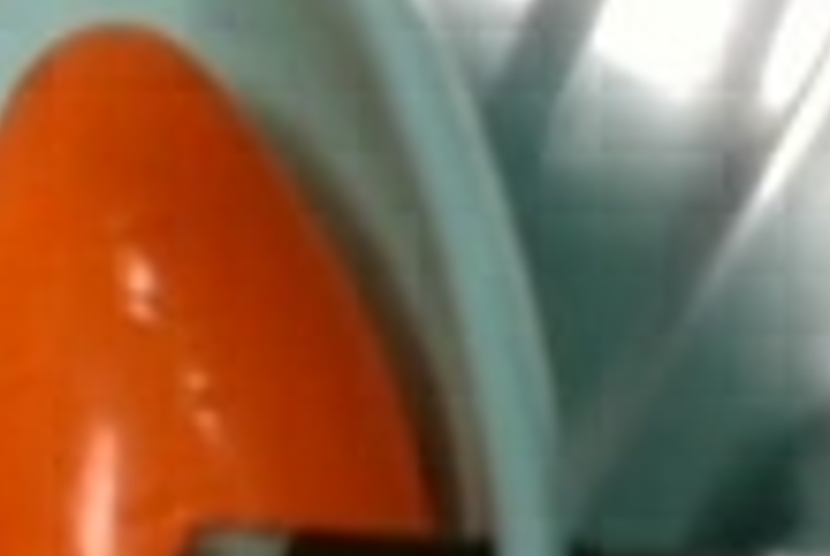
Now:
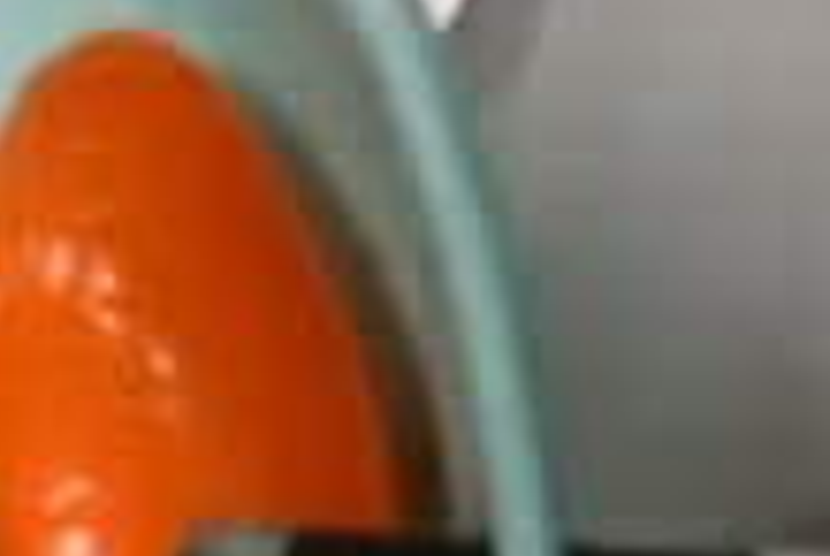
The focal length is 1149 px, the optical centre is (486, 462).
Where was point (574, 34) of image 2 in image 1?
out of view
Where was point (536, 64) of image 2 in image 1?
out of view
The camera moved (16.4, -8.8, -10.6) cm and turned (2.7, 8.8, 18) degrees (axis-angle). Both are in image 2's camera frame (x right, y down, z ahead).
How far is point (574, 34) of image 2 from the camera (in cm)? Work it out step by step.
Match in image 1: out of view, so can't triangulate
Estimated depth ≈ 22.7 cm
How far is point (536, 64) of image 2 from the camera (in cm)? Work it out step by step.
Match in image 1: out of view, so can't triangulate
Estimated depth ≈ 22.9 cm
